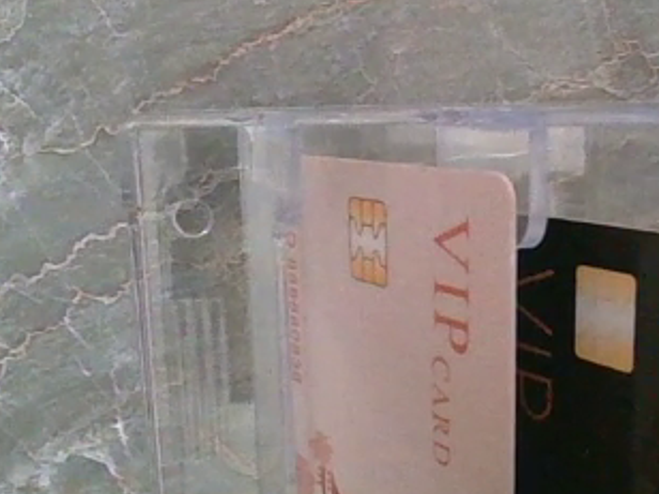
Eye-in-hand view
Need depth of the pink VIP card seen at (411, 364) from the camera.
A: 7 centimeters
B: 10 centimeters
B: 10 centimeters
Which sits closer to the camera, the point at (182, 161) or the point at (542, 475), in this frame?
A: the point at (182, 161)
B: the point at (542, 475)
B: the point at (542, 475)
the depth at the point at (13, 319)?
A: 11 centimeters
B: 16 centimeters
B: 16 centimeters
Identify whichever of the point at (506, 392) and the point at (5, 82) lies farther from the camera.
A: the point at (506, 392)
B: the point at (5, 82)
B: the point at (5, 82)
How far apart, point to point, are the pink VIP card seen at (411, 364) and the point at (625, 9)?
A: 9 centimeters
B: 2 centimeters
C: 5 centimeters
A: 9 centimeters
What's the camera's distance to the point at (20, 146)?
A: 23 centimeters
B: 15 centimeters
B: 15 centimeters
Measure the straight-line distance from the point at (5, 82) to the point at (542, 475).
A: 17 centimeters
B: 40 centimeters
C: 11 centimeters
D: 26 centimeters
C: 11 centimeters
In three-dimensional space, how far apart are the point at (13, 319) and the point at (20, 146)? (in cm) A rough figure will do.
3 centimeters.
